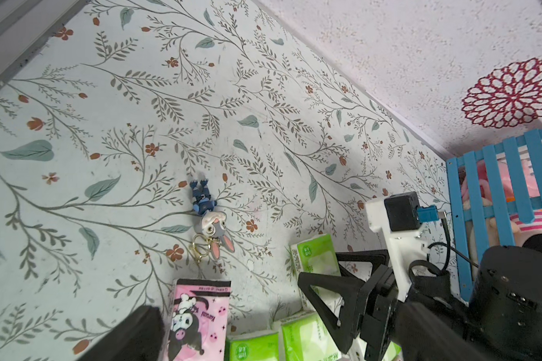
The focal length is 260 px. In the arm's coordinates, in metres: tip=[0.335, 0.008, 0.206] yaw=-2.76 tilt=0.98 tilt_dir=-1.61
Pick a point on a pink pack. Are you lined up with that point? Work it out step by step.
Pink pack: at (194, 350)
Where the gripper would land if lowered straight down: (182, 299)
Error right in the image ≈ 0.015 m
Error up in the image ≈ -0.040 m
Image right, in the arm's axes = (cos(yaw), sin(yaw)) = (cos(-2.76), sin(-2.76)) = (-0.928, -0.372)
Image up, in the arm's axes = (-sin(yaw), cos(yaw)) = (0.372, -0.928)
Move = error right × image right + error up × image up = 0.015 × (-0.928, -0.372) + (-0.040) × (0.372, -0.928) = (-0.029, 0.032) m
Goal = tip + move = (0.335, 0.008) + (-0.029, 0.032) = (0.306, 0.040) m
Length of the move = √((-0.029)² + 0.032²) = 0.043 m
Lined up (within 0.02 m)? 0.043 ≥ 0.02, so no
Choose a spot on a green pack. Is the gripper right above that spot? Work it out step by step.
Green pack: at (251, 352)
Where the gripper would land if lowered straight down: (182, 299)
Error right in the image ≈ 0.069 m
Error up in the image ≈ -0.045 m
Image right, in the arm's axes = (cos(yaw), sin(yaw)) = (cos(-2.76), sin(-2.76)) = (-0.928, -0.372)
Image up, in the arm's axes = (-sin(yaw), cos(yaw)) = (0.372, -0.928)
Move = error right × image right + error up × image up = 0.069 × (-0.928, -0.372) + (-0.045) × (0.372, -0.928) = (-0.081, 0.016) m
Goal = tip + move = (0.335, 0.008) + (-0.081, 0.016) = (0.254, 0.024) m
Length of the move = √((-0.081)² + 0.016²) = 0.083 m
Lined up (within 0.02 m)? 0.083 ≥ 0.02, so no
